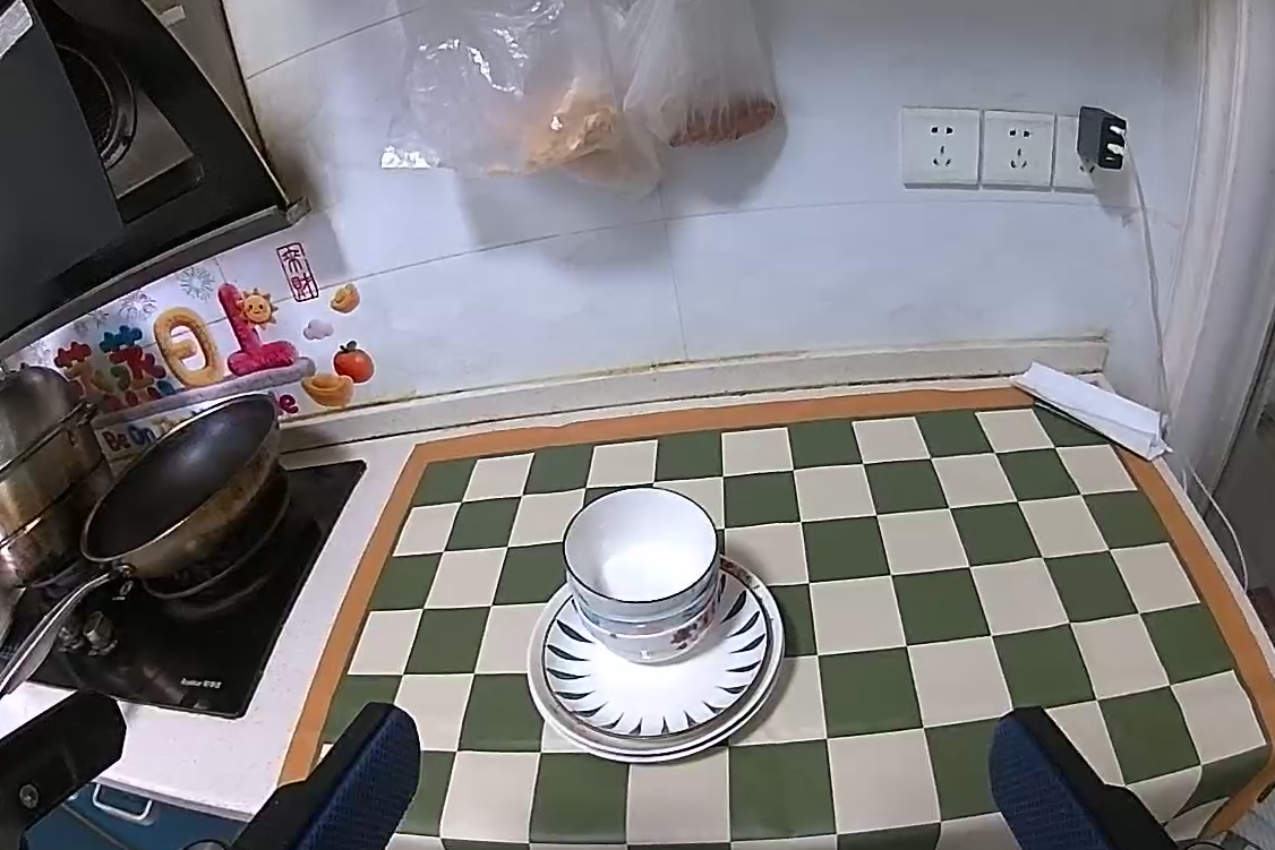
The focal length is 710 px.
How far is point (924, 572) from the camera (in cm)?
60.1
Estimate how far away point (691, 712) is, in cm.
50.5
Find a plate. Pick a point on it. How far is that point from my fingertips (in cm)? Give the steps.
Where the fingertips would meet: at (705, 702), depth ≈ 12.9 cm
Plate: at (622, 710), depth ≈ 51.3 cm
Forward = object depth - fingertip depth = 51.3 - 12.9 = 38.4 cm
Right of the fingertips ≈ -6.0 cm
Down from the fingertips ≈ 11.5 cm
Straight-line distance = sqrt(forward^2 + right^2 + down^2) = sqrt(38.4^2 + (-6.0)^2 + 11.5^2) = 40.5 cm
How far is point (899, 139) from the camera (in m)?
0.634
